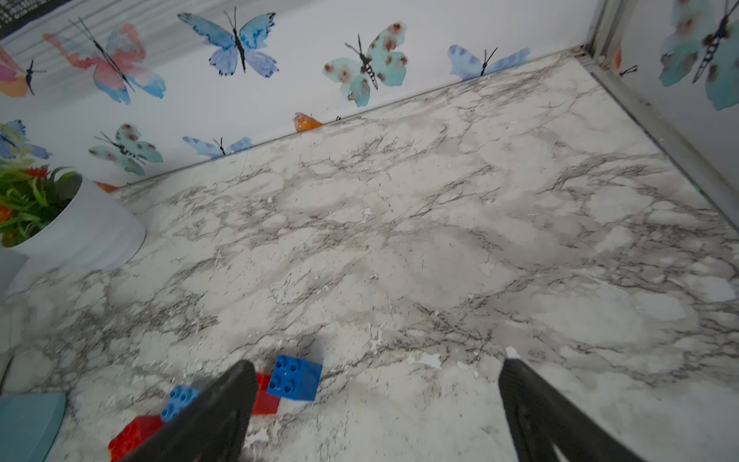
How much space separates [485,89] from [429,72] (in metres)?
0.100

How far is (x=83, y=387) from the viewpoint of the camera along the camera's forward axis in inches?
13.65

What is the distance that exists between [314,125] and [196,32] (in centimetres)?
21.4

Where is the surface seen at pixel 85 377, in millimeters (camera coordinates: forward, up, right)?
(354, -189, -391)

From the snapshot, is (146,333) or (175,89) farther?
(175,89)

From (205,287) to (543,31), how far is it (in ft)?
2.062

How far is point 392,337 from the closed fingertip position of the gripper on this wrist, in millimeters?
183

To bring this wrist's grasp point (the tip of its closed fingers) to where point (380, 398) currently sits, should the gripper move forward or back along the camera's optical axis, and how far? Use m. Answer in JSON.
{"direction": "forward", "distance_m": 0.150}

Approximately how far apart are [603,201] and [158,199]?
724 mm

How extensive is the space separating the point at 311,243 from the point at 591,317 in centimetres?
31.3

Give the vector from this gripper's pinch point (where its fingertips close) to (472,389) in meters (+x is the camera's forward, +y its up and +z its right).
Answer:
(0.133, -0.081, 0.088)

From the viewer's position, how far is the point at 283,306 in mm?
323

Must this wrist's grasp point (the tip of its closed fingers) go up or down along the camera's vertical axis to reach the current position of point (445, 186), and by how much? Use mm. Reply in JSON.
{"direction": "up", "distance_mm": 104}

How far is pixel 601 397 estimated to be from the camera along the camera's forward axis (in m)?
0.204

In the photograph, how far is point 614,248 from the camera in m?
0.252

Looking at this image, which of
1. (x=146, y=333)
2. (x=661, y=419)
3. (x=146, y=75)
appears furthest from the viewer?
(x=146, y=75)

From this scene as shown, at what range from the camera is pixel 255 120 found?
0.505 metres

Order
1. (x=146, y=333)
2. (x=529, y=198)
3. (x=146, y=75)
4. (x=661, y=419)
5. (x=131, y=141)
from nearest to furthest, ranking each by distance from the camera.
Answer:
(x=661, y=419) < (x=529, y=198) < (x=146, y=333) < (x=146, y=75) < (x=131, y=141)

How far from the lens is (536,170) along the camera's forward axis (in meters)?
0.319

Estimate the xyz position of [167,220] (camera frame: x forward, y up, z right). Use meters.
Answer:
(0.480, 0.016, -0.379)

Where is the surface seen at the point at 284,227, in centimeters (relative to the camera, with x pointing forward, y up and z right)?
(39.0, 0.4, -13.0)

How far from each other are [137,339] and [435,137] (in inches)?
20.01

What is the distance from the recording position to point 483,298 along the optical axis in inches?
10.35

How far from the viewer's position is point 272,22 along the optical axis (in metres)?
0.389

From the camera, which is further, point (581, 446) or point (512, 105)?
point (512, 105)

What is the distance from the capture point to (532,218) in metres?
0.290

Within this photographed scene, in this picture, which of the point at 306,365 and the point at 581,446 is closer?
the point at 581,446
